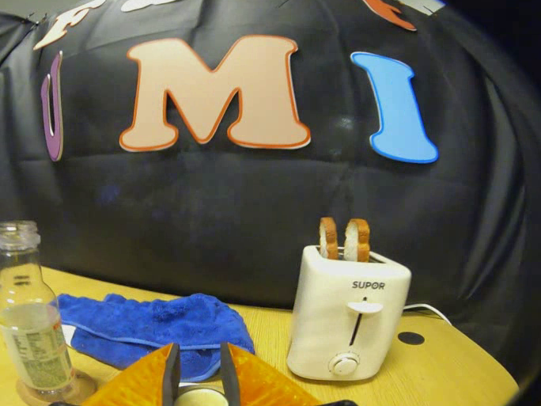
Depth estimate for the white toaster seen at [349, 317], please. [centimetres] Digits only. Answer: 23.4
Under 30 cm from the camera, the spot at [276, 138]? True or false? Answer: False.
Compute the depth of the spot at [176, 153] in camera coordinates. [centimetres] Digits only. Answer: 46.3
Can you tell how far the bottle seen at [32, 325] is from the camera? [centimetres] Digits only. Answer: 10.3
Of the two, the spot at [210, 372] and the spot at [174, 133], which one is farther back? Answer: spot at [174, 133]
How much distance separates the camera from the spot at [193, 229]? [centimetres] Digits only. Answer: 47.9
